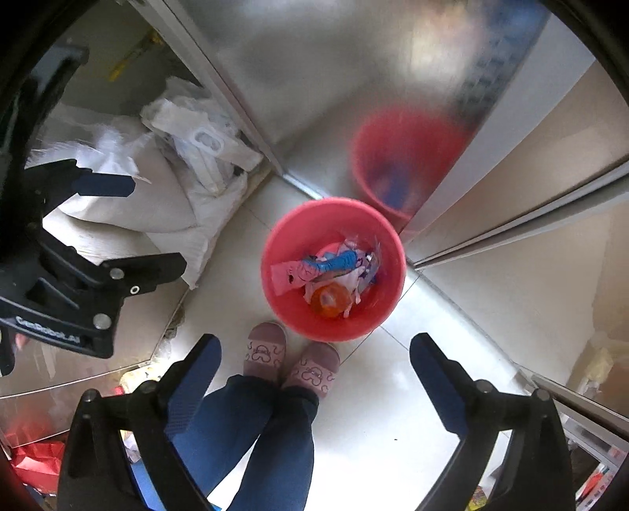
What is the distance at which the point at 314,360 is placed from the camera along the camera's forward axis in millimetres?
509

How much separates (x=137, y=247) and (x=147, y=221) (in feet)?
0.235

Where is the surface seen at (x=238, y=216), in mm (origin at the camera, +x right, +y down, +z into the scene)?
(-205, -133, 590)

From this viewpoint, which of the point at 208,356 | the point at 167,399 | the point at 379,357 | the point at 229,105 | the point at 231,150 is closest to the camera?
the point at 167,399

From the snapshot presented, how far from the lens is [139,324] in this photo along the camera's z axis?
0.445 metres

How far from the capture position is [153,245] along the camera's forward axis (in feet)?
1.409

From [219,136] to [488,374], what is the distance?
33.81 inches

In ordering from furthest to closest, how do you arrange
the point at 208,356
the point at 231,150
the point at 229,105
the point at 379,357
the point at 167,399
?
the point at 379,357
the point at 231,150
the point at 229,105
the point at 208,356
the point at 167,399

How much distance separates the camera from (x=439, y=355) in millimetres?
84

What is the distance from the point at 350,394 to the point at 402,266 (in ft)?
1.318

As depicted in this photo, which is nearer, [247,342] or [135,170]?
[135,170]

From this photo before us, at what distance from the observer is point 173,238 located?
17.53 inches

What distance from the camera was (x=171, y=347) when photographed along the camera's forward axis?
612 mm

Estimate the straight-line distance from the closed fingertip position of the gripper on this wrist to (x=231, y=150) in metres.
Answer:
0.379

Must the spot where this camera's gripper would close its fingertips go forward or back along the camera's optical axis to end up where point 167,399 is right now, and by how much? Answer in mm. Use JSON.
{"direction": "back", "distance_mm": 63}

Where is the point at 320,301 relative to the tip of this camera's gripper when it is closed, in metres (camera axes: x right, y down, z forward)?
(0.005, 0.026, 0.309)

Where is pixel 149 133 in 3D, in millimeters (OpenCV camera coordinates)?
(-288, -230, 287)

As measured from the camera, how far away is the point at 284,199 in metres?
0.574

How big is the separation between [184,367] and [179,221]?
0.432m

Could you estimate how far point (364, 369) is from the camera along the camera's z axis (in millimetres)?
546

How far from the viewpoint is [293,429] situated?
344 millimetres

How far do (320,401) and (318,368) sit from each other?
0.141 m

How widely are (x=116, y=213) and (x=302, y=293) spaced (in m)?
0.367

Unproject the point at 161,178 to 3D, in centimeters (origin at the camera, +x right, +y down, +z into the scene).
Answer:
(-27.9, -15.9, 34.2)

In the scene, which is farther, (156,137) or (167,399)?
(156,137)

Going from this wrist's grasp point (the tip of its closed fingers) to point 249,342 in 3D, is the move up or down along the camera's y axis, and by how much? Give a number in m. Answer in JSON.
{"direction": "down", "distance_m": 0.144}

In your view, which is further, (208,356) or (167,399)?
(208,356)
